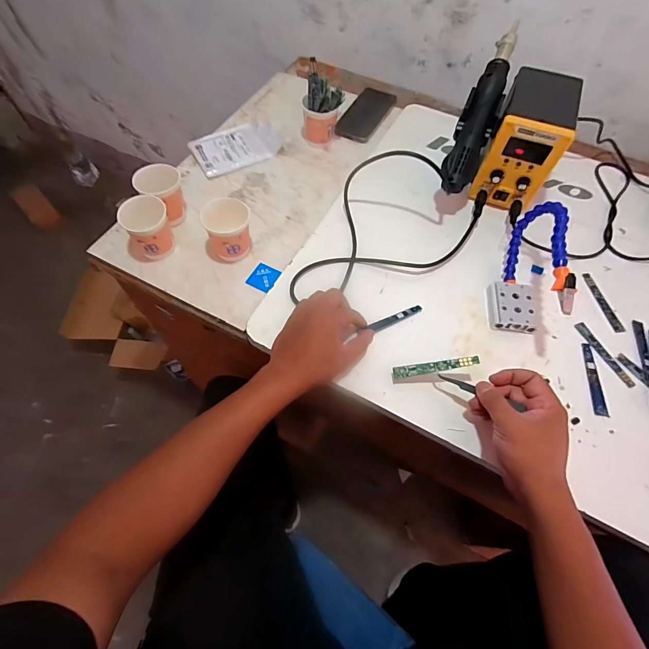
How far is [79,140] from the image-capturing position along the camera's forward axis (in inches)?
59.36

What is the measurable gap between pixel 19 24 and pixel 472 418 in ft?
6.039

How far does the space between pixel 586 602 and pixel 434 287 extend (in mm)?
380

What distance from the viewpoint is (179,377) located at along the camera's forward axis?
3.748 feet

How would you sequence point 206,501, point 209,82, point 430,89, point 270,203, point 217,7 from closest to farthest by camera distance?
point 206,501, point 270,203, point 430,89, point 217,7, point 209,82

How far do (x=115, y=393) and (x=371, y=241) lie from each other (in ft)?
3.266

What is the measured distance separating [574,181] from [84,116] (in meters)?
1.707

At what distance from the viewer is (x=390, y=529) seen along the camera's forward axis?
101.0cm

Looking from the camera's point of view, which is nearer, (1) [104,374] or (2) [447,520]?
(2) [447,520]

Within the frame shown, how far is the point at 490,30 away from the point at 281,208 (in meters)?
0.518

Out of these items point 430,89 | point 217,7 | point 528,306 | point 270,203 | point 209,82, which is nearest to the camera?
point 528,306

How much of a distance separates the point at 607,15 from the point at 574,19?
0.045m

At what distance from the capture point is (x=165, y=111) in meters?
1.233

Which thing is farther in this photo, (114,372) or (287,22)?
(114,372)

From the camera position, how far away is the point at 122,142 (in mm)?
1435

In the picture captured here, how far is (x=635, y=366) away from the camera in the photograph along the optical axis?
49.9cm

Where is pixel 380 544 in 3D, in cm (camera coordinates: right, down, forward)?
(15.5, 62.0, 100.1)

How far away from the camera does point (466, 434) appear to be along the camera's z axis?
1.454ft

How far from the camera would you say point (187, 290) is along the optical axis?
540mm

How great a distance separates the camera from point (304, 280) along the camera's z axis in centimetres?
53.5

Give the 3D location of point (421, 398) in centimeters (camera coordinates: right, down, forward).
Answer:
(12.1, 9.5, 46.4)

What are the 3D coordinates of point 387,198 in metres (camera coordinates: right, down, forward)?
(0.104, -0.212, 0.635)
